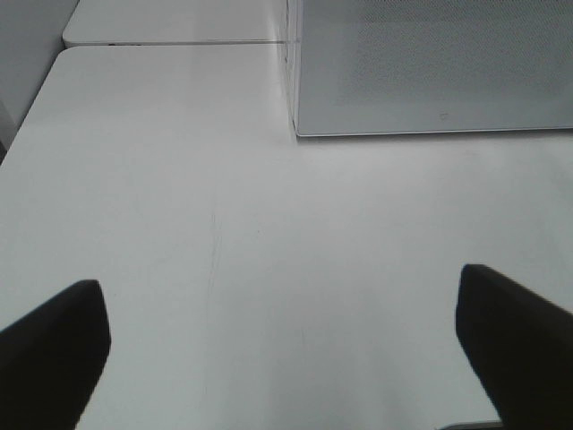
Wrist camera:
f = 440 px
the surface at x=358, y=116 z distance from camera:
51.4 centimetres
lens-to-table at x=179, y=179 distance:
50.5 centimetres
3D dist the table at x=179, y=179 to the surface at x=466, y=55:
33.7 centimetres
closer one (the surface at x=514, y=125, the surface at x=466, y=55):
The surface at x=466, y=55
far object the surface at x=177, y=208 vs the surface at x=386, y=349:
The surface at x=177, y=208
